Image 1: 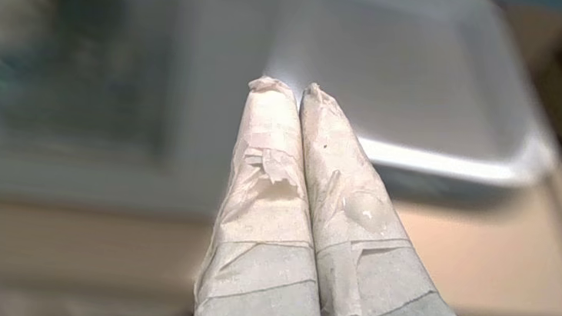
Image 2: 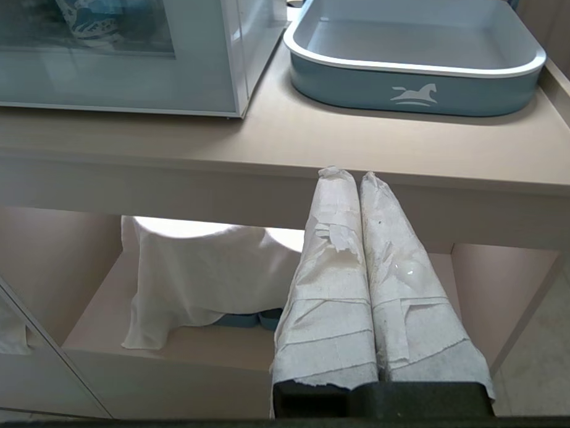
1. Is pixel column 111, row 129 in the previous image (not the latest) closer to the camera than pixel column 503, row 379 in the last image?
Yes.
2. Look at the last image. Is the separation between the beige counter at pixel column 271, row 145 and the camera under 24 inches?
Yes.
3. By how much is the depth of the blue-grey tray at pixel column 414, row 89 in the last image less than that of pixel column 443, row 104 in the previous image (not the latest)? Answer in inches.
8.0 inches.
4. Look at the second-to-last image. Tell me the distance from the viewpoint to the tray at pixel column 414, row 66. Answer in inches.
28.1 inches.
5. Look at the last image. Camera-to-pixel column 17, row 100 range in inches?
20.1 inches.
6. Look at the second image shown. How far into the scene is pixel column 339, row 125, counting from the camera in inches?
19.1 inches.
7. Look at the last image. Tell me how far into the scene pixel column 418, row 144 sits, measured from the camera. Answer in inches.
17.6 inches.
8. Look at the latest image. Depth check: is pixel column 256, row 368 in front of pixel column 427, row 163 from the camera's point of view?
No.
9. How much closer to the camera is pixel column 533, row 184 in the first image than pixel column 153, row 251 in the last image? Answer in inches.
4.5 inches.
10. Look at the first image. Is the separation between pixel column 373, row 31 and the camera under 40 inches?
Yes.
